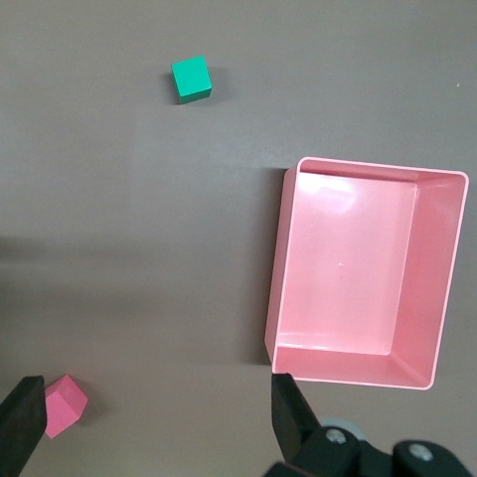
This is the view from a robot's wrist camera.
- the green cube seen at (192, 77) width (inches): 2.0
